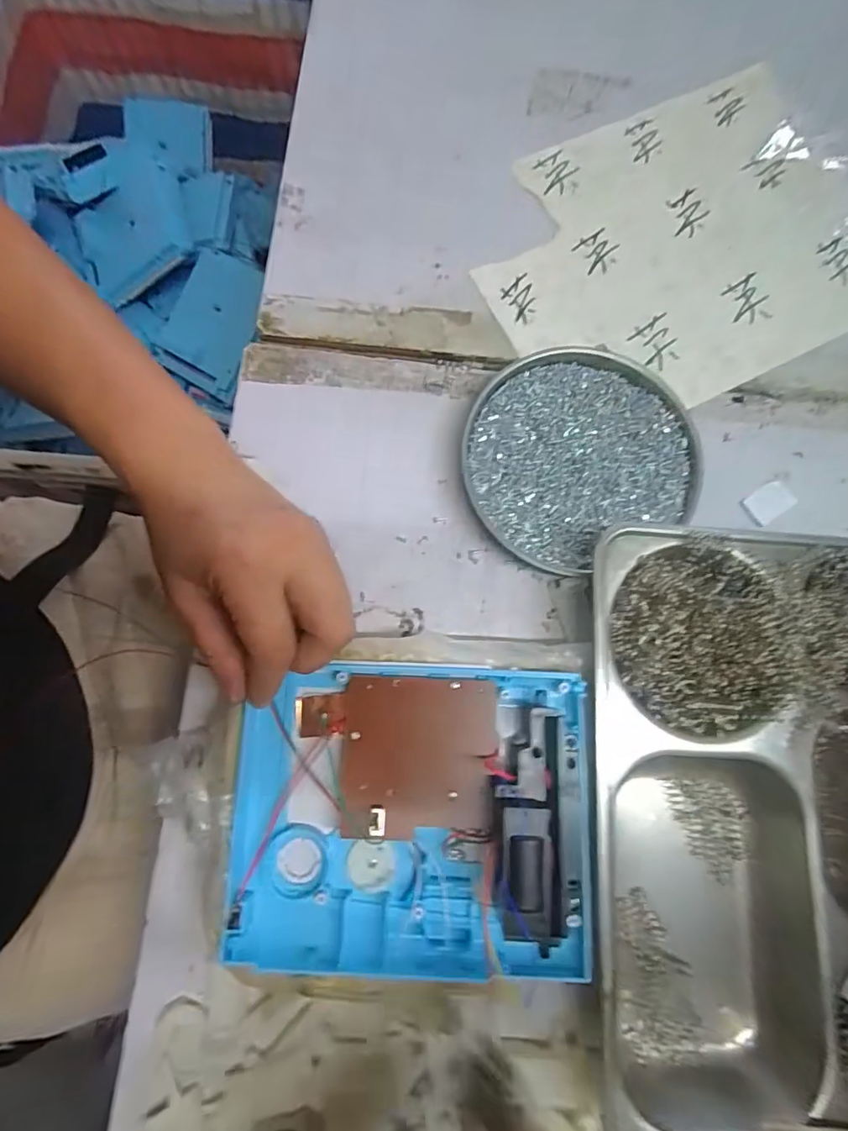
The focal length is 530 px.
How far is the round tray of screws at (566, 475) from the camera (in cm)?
31.8
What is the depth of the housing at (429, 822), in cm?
25.0
